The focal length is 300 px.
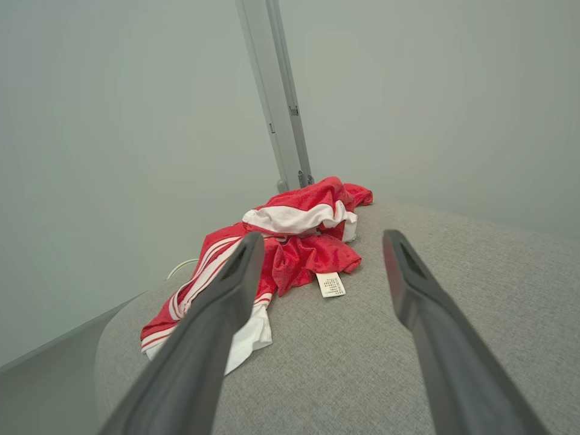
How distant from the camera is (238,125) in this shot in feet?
3.342

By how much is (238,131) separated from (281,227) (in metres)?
0.739

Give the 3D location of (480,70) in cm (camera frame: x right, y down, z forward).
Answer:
(38.8, -30.0, 57.0)

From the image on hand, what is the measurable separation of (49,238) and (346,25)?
0.988 m

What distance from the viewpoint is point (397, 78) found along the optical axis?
0.726m

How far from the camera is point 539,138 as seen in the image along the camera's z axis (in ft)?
1.742

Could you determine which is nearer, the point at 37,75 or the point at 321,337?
the point at 321,337

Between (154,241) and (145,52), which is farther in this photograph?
(154,241)

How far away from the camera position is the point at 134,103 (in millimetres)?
848

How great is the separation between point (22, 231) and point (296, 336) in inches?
34.19

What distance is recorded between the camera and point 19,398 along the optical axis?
32.13 inches

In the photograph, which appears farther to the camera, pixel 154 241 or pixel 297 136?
pixel 297 136

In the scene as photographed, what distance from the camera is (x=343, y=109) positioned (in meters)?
0.914

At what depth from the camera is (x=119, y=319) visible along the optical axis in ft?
1.394

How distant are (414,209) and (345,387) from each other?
339 millimetres

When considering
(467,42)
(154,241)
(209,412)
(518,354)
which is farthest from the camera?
(154,241)

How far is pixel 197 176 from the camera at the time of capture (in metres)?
0.988

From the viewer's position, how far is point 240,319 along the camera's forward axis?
87 mm

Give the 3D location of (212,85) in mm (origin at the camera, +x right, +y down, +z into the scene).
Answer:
(-238, -412, 941)

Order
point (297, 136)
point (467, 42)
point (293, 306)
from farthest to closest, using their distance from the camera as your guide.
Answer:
point (297, 136) → point (467, 42) → point (293, 306)

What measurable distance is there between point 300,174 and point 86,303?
84.9 centimetres

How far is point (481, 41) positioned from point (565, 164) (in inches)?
11.34

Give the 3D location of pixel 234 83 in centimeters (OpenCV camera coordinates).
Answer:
(-17.9, -43.6, 97.4)
